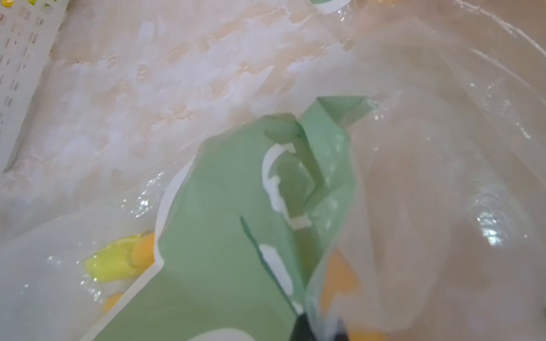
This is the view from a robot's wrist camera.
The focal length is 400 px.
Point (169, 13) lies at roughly 26.0 cm from the camera.
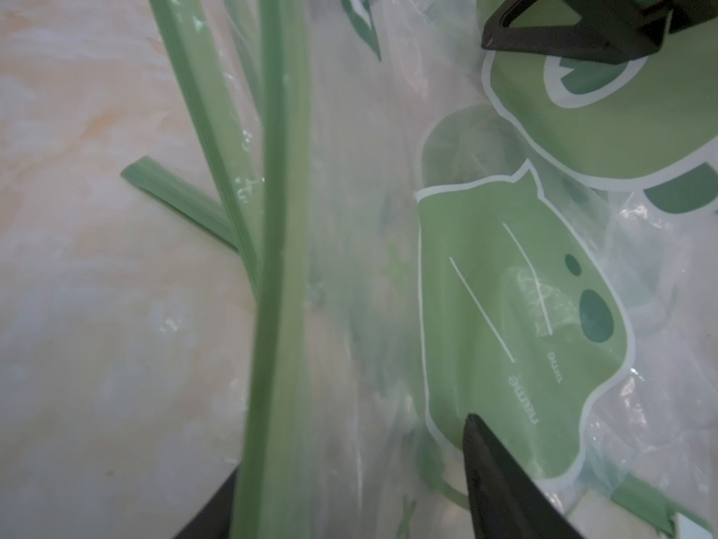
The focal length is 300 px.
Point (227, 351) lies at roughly 10.7 cm from the camera.
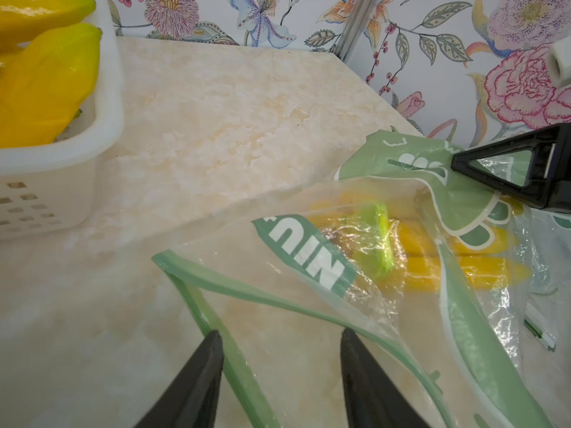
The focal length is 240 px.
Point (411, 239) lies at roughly 21.3 cm from the camera.
